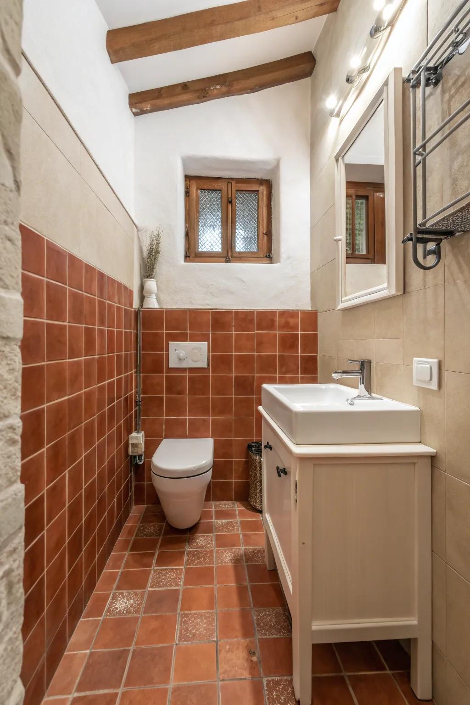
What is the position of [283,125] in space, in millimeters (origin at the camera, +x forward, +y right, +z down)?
(2332, 347, -1610)

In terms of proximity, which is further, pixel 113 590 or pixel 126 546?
pixel 126 546

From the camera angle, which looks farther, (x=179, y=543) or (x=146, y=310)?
(x=146, y=310)

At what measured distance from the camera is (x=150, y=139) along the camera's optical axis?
229 centimetres

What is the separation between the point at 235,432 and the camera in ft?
7.49

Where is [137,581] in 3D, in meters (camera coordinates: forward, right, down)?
(1.54, -0.46, 1.07)

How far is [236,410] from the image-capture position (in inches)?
89.9

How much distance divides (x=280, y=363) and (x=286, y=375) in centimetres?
9

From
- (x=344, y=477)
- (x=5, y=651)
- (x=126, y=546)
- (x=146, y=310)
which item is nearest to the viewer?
(x=5, y=651)

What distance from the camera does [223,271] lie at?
7.65 feet

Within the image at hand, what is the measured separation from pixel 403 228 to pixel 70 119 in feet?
4.34

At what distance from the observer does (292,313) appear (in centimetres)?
230

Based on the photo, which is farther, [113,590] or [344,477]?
[113,590]

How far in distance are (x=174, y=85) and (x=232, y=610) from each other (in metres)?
2.97

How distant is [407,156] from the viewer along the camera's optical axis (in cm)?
117

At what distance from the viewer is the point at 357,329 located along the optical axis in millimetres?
1609

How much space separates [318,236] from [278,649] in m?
2.11

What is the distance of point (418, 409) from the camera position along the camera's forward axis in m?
1.09

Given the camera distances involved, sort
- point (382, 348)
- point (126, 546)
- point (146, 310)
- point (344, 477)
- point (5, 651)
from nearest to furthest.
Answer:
point (5, 651)
point (344, 477)
point (382, 348)
point (126, 546)
point (146, 310)

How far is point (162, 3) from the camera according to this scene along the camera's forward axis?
63.7 inches

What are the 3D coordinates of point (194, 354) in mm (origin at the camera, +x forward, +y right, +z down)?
(2250, -275, 11)

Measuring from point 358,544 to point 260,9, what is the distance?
2.53 metres

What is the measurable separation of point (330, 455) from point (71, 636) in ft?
3.99
